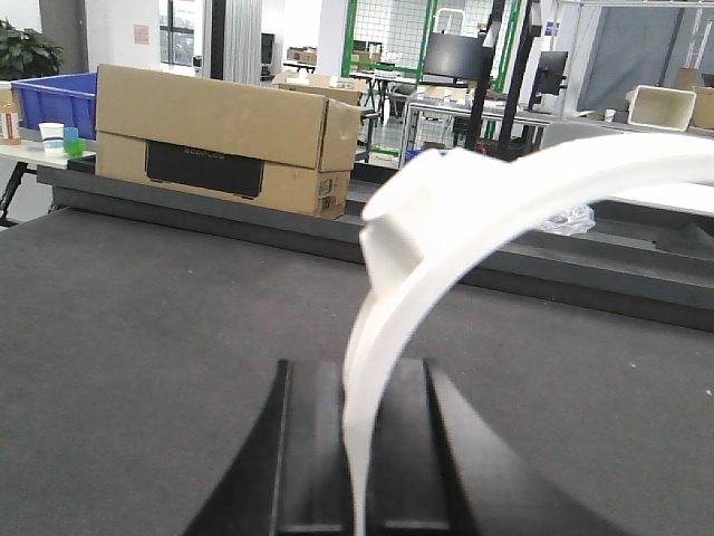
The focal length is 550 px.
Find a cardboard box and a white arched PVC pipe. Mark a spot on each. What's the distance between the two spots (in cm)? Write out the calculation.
Cardboard box: at (214, 139), depth ≈ 102.9 cm
White arched PVC pipe: at (450, 209), depth ≈ 9.1 cm
Offset across the image ≈ 34.8 cm
Depth offset = 102.9 - 9.1 = 93.8 cm
Straight-line distance = sqrt(offset across the image^2 + depth offset^2) = sqrt(34.8^2 + 93.8^2) = 100.0 cm
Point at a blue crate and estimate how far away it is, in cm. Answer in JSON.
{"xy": [65, 97], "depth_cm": 168.2}
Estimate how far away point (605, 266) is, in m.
1.104
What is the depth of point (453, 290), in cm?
95.0
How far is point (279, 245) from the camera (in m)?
1.044
